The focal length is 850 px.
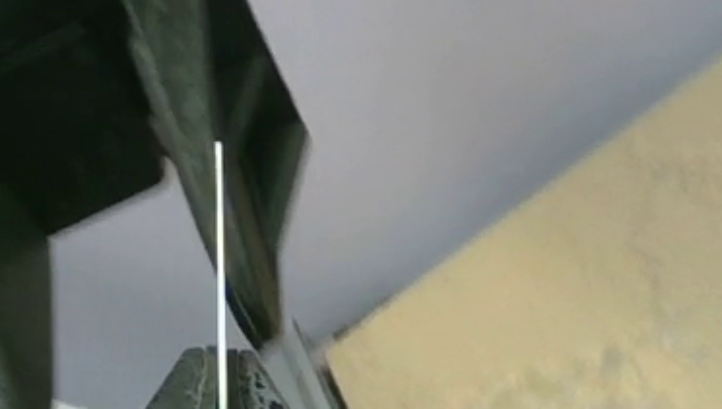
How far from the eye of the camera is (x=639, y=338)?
54.5 centimetres

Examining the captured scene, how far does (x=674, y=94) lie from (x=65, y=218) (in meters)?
0.58

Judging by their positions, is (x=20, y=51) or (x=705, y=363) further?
(x=705, y=363)

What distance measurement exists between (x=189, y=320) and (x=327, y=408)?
14.5cm

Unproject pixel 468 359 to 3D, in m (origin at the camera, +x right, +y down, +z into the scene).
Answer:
(0.073, 0.109, 0.608)

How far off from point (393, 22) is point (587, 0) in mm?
157

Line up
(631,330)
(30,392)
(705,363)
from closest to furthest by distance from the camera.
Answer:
(30,392), (705,363), (631,330)

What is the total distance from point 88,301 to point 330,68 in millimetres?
271

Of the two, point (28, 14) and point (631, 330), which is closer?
point (28, 14)

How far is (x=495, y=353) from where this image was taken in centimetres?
59.8

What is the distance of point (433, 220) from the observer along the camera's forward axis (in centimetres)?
72.9

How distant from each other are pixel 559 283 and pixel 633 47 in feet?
0.74

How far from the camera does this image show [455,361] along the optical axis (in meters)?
0.61

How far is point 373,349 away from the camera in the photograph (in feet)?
2.21

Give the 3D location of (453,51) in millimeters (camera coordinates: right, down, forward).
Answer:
(68, -118, 674)

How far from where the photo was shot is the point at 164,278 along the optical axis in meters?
0.68

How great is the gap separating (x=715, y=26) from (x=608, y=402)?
1.186ft

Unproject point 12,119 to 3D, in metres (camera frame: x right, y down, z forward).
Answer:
(-0.087, -0.021, 0.200)

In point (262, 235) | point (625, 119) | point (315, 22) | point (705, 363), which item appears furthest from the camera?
point (625, 119)

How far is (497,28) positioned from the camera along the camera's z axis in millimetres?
677

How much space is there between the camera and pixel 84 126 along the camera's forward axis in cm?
20.7

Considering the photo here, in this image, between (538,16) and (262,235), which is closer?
(262,235)

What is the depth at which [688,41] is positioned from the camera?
73.0cm
